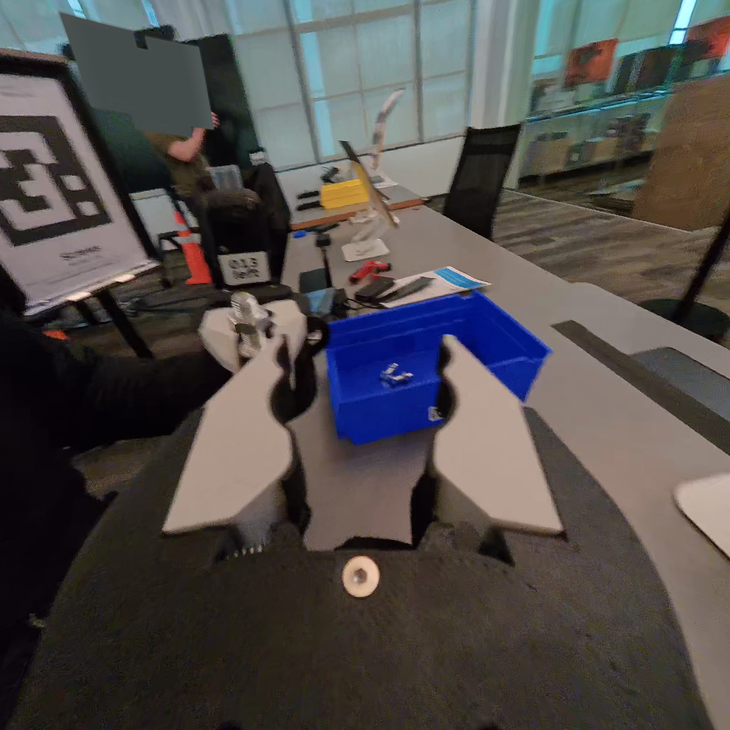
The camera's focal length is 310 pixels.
Q1. Along the viewing direction, how far away is the bolt located at (x=246, y=327)?
1) 0.31m 2) 0.15m 3) 0.64m
A1. 2)

Q2. how far away is the surface at (x=393, y=48) from the bolt located at (x=246, y=327)
1) 5.50m 2) 3.26m
A2. 1)

Q3. Is the distance from the camera to the surface at (x=510, y=0) smaller than the distance from the camera to the blue bin located at (x=379, y=414)?
1) Yes 2) No
A3. 2)

